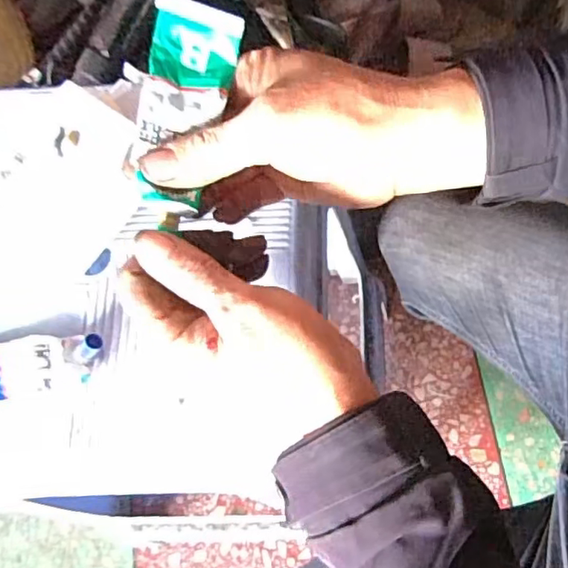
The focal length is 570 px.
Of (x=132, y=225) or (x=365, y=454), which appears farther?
(x=132, y=225)

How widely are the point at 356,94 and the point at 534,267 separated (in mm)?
320

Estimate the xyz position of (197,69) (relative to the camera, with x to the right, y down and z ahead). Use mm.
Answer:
(-37, -99, 301)

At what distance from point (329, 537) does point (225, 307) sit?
11.5 centimetres

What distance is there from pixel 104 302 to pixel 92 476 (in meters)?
0.112

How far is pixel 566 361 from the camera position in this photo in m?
0.479

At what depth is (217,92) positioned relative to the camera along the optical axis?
29.4 centimetres

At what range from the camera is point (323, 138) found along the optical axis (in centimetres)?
26.9

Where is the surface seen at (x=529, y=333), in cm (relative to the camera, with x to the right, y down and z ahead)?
(23.7, 4.8, 50.9)

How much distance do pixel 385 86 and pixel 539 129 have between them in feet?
0.275

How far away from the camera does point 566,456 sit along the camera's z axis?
416mm

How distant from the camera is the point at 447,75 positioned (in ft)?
0.925

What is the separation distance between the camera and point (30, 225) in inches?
15.77

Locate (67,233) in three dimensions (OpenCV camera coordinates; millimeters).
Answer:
(-134, -27, 401)

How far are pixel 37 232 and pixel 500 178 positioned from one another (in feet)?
0.948

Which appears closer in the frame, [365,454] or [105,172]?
[365,454]

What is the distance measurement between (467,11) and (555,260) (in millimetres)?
663

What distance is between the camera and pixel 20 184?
39.9cm

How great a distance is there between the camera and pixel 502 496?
68.2cm

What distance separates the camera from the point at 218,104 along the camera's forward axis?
0.962 ft
